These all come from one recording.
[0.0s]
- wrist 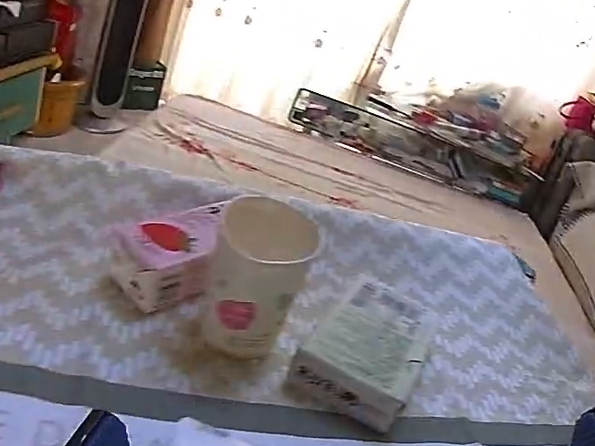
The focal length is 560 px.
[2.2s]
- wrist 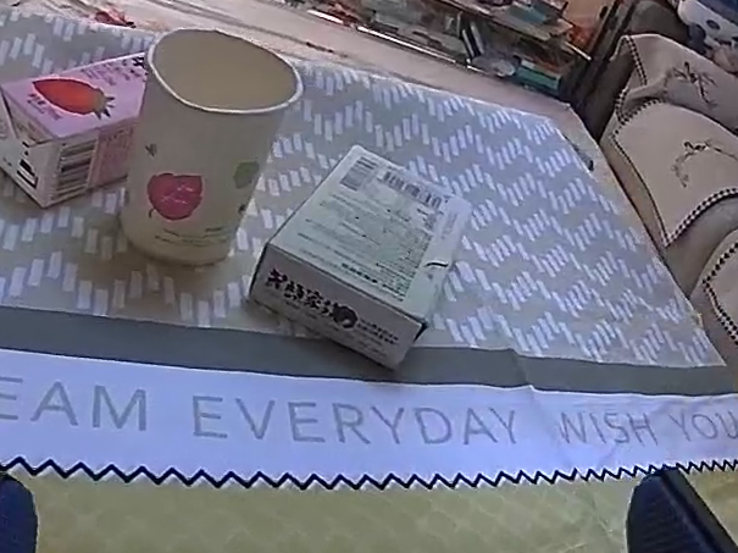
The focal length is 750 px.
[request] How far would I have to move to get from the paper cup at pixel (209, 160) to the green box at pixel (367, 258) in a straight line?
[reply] 8.1 centimeters
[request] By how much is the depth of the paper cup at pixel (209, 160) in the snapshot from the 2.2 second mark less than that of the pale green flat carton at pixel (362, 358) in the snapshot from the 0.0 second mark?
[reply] 6.4 centimeters
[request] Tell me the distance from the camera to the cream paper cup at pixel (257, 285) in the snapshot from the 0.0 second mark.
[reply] 31.7 centimeters
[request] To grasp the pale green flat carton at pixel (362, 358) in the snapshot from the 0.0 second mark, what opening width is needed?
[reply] 7.4 centimeters
